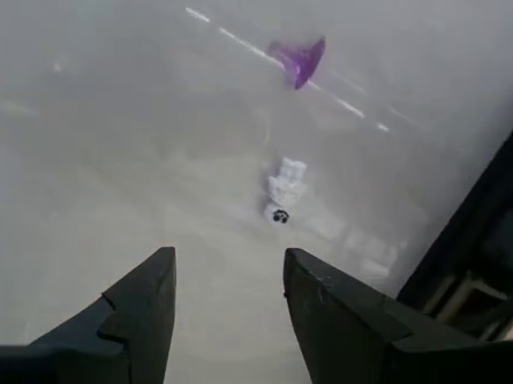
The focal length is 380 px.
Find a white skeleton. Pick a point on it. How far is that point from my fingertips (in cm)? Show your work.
Where the fingertips would meet: at (239, 269), depth ~ 10.9 cm
White skeleton: at (287, 188), depth ~ 19.3 cm
Ahead = object depth - fingertip depth = 19.3 - 10.9 = 8.4 cm
Right of the fingertips ~ 3.3 cm
Down from the fingertips ~ -2.8 cm
Distance = sqrt(ahead**2 + right**2 + down**2) = sqrt(8.4**2 + 3.3**2 + (-2.8)**2) = 9.4 cm
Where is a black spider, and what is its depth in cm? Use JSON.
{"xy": [279, 215], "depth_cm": 19.8}
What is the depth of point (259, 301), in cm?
21.5
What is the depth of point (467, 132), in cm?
19.9
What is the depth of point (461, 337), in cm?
6.1
